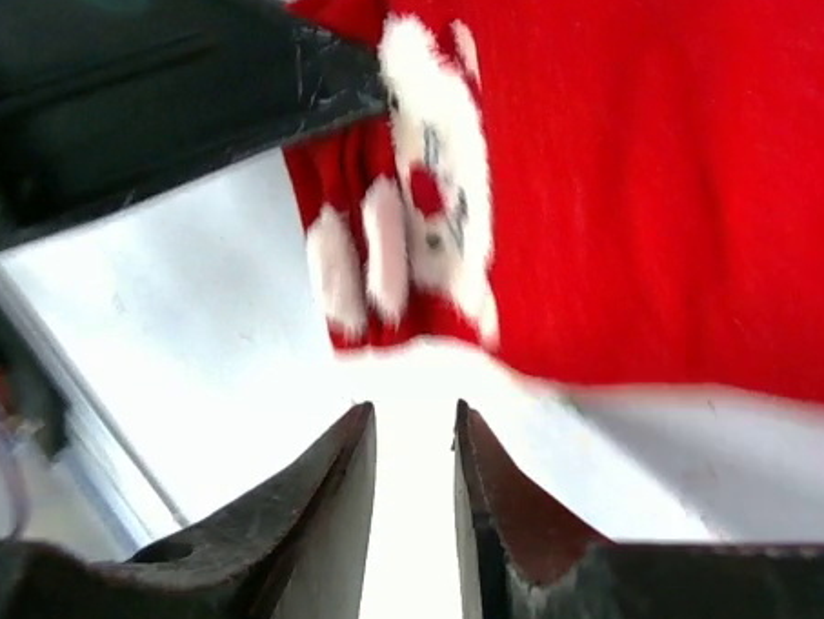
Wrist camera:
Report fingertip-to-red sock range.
8.4 cm
